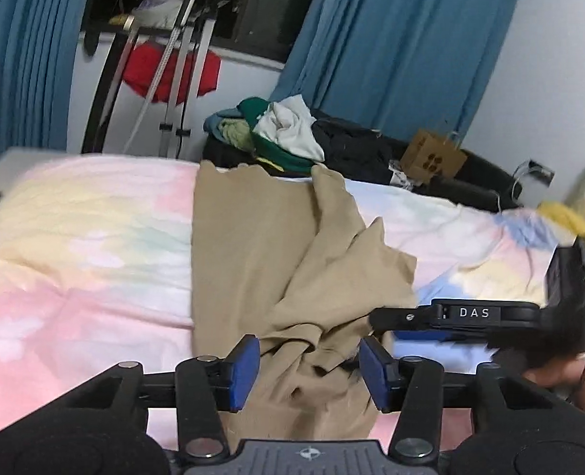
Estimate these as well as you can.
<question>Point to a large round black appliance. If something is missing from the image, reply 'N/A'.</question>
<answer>N/A</answer>
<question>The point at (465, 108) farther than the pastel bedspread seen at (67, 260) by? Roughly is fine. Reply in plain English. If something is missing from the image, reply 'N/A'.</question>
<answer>Compared with the pastel bedspread seen at (67, 260), the point at (465, 108) is farther from the lens by 1719 mm.</answer>
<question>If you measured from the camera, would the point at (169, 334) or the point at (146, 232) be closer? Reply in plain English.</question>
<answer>In the depth comparison of the point at (169, 334) and the point at (146, 232), the closer one is the point at (169, 334).</answer>
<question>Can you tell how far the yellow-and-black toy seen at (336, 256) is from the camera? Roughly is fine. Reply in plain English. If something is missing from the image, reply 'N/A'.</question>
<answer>N/A</answer>
